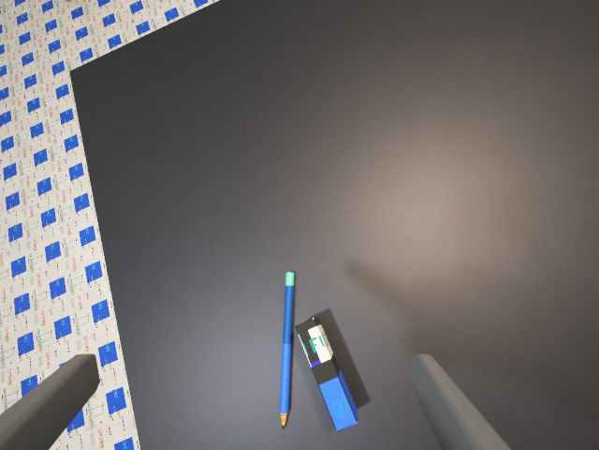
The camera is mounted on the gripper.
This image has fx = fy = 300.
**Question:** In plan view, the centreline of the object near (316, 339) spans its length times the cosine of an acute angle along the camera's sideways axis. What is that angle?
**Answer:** 67°

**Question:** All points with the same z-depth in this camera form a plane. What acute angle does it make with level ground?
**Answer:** 18°

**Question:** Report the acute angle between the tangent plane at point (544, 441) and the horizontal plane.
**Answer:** 0°

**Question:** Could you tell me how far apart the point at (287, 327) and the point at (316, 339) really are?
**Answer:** 4 centimetres

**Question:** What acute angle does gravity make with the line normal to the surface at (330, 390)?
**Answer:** 0°

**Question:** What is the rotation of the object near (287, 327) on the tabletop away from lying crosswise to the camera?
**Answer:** 88°

